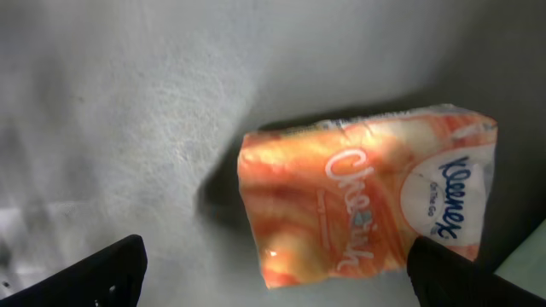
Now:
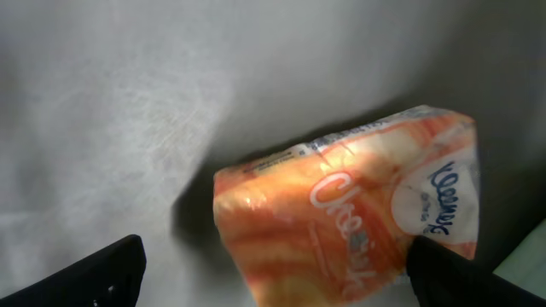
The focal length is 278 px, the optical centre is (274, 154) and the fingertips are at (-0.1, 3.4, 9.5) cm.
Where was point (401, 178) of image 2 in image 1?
[414, 166]
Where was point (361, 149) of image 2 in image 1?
[381, 132]
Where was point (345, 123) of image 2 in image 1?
[366, 107]
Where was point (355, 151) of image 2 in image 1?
[375, 132]
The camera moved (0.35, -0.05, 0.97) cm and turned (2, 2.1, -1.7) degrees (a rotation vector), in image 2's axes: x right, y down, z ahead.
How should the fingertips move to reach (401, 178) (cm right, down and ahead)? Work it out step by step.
In image 1: (414, 166)
Lens distortion: small
With the camera's turn undone = (414, 166) rotated by (-2, -2.1, 1.7) degrees = (401, 179)
Disparity in y = 179 − 178 = 1 px, too small to triangulate
Depth ≈ 8.5 cm
Right of the camera = (x − centre x) × depth / focal length = (401 − 274) × 8.5 / 278 = 3.9 cm
Down from the camera = (y − centre y) × depth / focal length = (178 − 154) × 8.5 / 278 = 0.7 cm
Offset = (right, down, depth) − fingertips = (3.9, 0.7, 8.5) − (-0.1, 3.4, 9.5) = (4.0, -2.7, -1.0) cm
If I closed now, would that point be between the fingertips? no
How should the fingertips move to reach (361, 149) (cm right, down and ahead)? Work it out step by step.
In image 1: (381, 132)
Lens distortion: small
With the camera's turn undone = (381, 132) rotated by (-2, -2.1, 1.7) degrees = (370, 145)
Disparity in x = 370 − 361 = 9 px, too small to triangulate
Depth ≈ 8.4 cm
Right of the camera = (x − centre x) × depth / focal length = (361 − 274) × 8.4 / 278 = 2.6 cm
Down from the camera = (y − centre y) × depth / focal length = (149 − 154) × 8.4 / 278 = -0.2 cm
Offset = (right, down, depth) − fingertips = (2.6, -0.2, 8.4) − (-0.1, 3.4, 9.5) = (2.7, -3.6, -1.1) cm
If I closed now, would that point be between the fingertips? no
